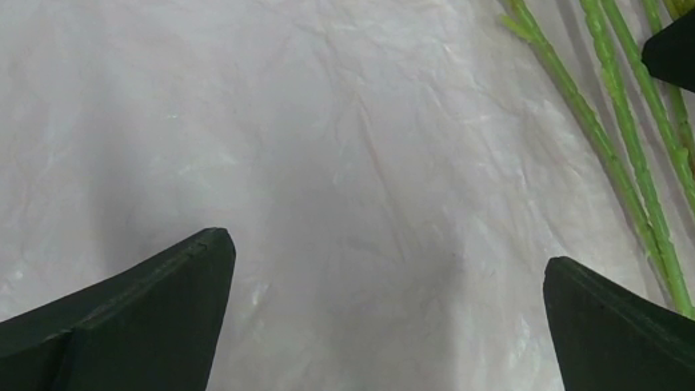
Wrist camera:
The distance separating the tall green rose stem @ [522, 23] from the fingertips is 114 millimetres.
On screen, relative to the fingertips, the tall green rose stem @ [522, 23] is higher.
